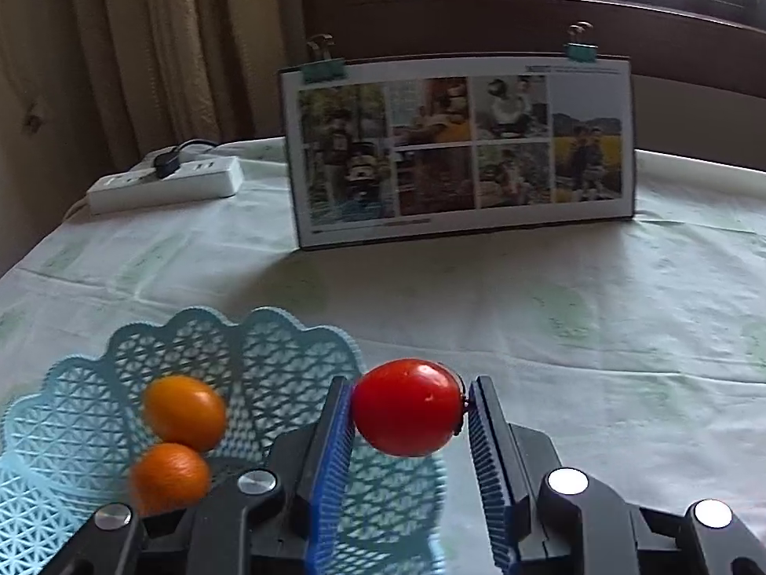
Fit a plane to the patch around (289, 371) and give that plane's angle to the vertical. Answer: 34°.
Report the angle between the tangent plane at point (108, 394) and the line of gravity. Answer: 37°.
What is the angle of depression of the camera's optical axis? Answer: 38°.
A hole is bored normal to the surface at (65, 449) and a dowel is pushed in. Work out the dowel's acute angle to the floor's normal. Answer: 49°.
